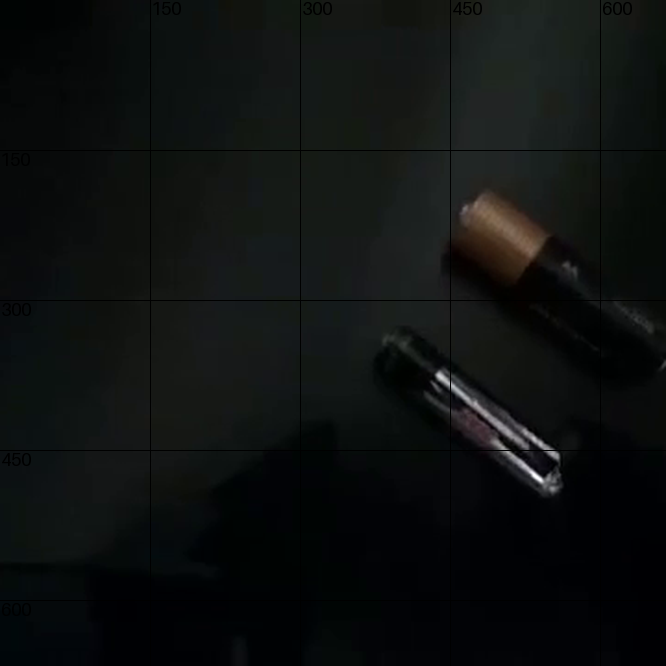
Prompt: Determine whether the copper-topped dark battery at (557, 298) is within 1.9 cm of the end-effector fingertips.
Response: No.

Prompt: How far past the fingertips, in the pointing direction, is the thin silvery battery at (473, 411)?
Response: About 1 cm.

